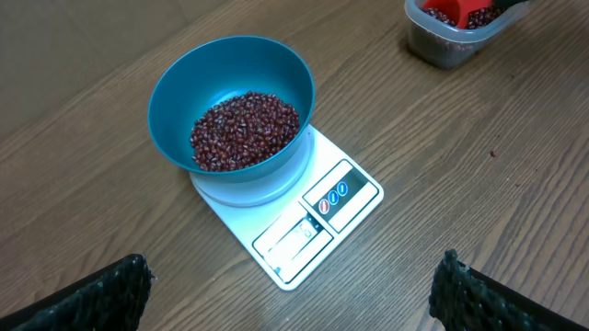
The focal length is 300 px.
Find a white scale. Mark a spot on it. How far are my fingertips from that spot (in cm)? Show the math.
Where the fingertips would meet: at (292, 271), depth ≈ 9.5 cm
White scale: at (291, 212), depth ≈ 32.1 cm
Ahead = object depth - fingertip depth = 32.1 - 9.5 = 22.6 cm
Right of the fingertips ≈ -0.4 cm
Down from the fingertips ≈ 1.6 cm
Straight-line distance = sqrt(ahead^2 + right^2 + down^2) = sqrt(22.6^2 + (-0.4)^2 + 1.6^2) = 22.7 cm
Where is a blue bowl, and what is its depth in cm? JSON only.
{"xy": [237, 64], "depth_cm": 35.4}
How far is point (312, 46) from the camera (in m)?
0.459
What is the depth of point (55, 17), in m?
0.389
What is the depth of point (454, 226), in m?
0.319
